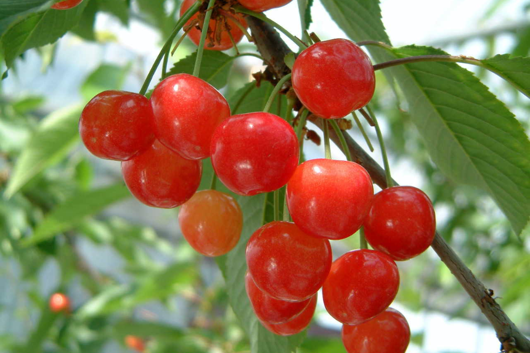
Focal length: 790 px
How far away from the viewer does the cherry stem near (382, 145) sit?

9.8 inches

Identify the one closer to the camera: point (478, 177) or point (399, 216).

point (399, 216)

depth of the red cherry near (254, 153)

7.7 inches

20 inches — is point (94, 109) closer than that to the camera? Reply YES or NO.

YES

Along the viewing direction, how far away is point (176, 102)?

7.9 inches

